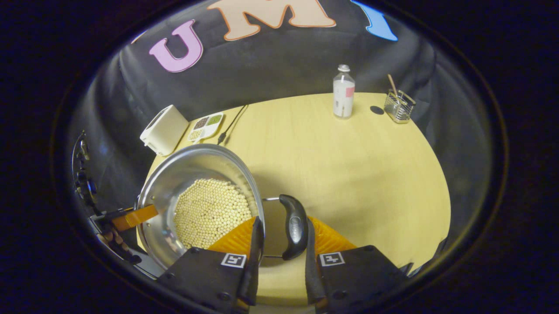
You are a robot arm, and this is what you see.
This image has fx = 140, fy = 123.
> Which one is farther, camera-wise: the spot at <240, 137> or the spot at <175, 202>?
the spot at <240, 137>
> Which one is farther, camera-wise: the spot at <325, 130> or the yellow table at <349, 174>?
the spot at <325, 130>
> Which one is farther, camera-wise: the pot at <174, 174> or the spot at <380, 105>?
the spot at <380, 105>
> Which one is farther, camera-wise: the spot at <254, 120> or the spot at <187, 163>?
the spot at <254, 120>
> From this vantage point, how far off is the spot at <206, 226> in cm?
18.0 cm
